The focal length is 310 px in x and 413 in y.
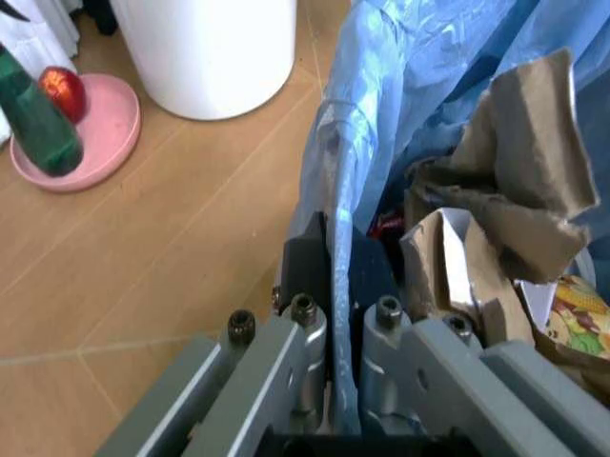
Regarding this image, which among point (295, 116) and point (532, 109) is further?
point (295, 116)

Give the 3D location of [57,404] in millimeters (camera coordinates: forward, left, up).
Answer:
(381, 306, -164)

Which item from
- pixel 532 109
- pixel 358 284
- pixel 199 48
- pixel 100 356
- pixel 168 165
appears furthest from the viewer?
pixel 168 165

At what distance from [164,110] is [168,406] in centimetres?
60.4

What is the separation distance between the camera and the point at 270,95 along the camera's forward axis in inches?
23.26

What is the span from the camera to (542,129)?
125 mm

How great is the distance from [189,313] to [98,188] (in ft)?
0.79

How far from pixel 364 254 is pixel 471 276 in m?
0.06

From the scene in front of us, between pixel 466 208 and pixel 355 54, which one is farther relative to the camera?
pixel 466 208

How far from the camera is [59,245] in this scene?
1.536 feet

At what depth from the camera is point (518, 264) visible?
142 mm

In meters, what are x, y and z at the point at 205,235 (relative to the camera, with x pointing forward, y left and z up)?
(0.488, 0.153, -0.007)

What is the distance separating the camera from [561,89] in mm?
123

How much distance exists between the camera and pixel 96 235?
0.48m

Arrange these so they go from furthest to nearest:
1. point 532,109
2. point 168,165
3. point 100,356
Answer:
1. point 168,165
2. point 100,356
3. point 532,109

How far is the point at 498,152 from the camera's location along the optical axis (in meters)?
0.14

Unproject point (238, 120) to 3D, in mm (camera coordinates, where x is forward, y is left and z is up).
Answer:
(590, 122, 157)

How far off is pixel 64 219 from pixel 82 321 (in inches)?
5.67

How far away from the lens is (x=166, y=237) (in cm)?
48.4

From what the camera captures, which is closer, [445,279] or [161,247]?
[445,279]

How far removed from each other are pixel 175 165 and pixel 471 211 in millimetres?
498

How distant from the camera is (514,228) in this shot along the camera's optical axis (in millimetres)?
138
